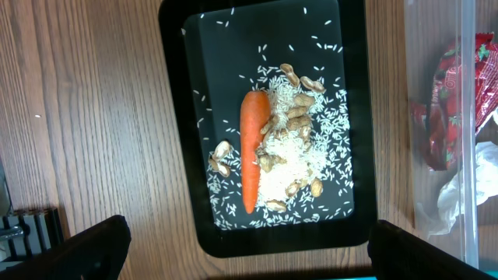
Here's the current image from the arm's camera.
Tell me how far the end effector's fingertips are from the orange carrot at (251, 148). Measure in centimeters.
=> 17.0 centimeters
